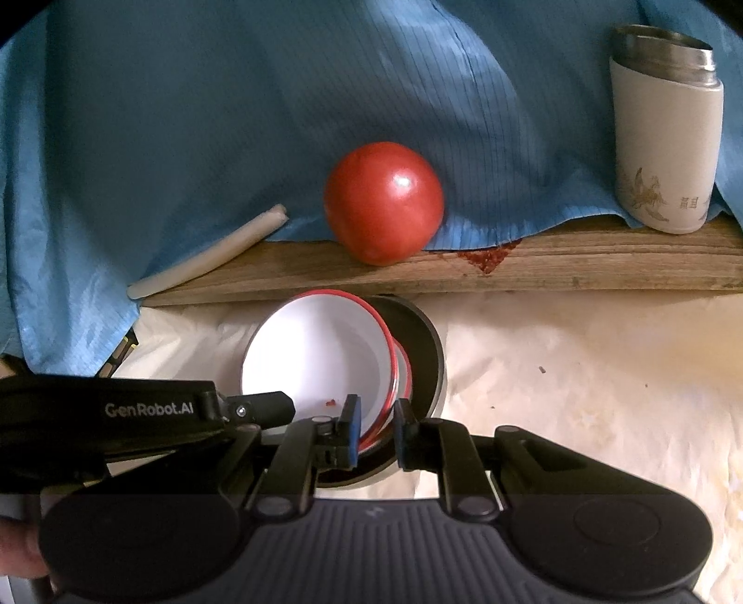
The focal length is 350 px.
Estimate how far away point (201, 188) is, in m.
0.271
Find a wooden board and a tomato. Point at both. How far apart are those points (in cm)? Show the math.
Wooden board: pixel (557, 265), depth ≈ 16.3 cm
Tomato: pixel (383, 202), depth ≈ 17.0 cm
Offset across the image ≈ 9.7 cm
Depth offset = 17.0 - 16.3 = 0.7 cm
Straight-line distance = √(offset across the image² + depth offset²) = √(9.7² + 0.7²) = 9.7 cm
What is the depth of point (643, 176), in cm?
12.9
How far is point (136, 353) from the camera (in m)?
0.371
